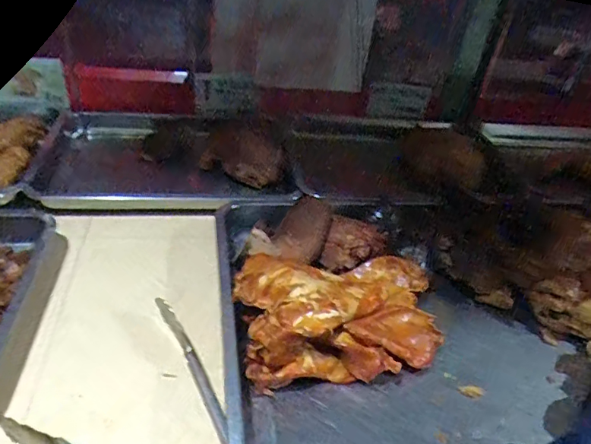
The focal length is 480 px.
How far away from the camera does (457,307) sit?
0.565 m

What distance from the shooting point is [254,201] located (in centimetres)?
63.3

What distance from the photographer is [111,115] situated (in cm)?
81.7

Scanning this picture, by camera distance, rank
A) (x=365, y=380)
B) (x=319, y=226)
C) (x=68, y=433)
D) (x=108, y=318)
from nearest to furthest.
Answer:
(x=68, y=433)
(x=365, y=380)
(x=108, y=318)
(x=319, y=226)

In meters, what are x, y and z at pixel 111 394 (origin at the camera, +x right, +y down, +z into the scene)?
(-0.174, 0.163, 0.449)

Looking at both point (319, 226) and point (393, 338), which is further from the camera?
point (319, 226)

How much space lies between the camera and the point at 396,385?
1.557 ft

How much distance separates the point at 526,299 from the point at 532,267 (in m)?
0.053

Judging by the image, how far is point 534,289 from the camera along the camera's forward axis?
0.573 m

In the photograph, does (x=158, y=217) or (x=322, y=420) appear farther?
(x=158, y=217)

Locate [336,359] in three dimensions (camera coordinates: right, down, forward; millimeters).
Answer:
(40, 135, 467)

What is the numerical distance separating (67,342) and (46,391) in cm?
5.6

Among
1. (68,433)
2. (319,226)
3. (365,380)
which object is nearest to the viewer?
(68,433)

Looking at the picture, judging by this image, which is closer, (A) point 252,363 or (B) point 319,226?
(A) point 252,363

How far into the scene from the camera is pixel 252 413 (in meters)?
0.425

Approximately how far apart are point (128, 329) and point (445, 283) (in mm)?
369

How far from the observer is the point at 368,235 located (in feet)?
1.891

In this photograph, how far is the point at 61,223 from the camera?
2.004ft

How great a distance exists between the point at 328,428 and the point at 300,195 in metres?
0.338

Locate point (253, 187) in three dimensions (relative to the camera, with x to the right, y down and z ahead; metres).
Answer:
(-0.064, -0.053, 0.724)

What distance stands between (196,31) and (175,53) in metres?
0.066

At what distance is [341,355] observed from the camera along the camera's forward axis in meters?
0.466

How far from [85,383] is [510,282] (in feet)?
1.598
